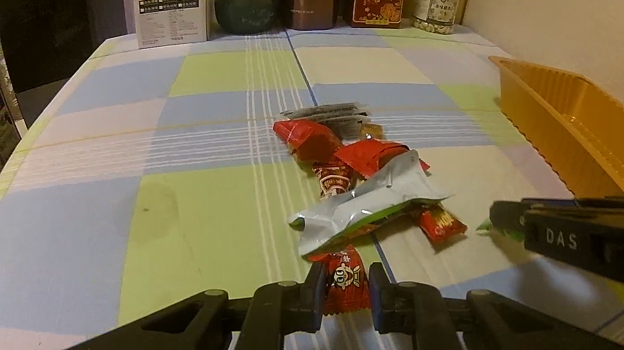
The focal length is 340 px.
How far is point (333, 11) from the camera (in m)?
0.584
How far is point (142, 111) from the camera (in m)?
0.326
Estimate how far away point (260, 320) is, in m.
0.079
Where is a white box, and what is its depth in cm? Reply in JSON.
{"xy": [172, 12], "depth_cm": 45.1}
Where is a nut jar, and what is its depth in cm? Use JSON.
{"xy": [436, 2], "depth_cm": 60.8}
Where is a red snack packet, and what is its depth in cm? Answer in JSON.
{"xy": [345, 283], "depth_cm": 14.8}
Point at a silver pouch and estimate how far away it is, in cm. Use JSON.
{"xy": [371, 205], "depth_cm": 22.2}
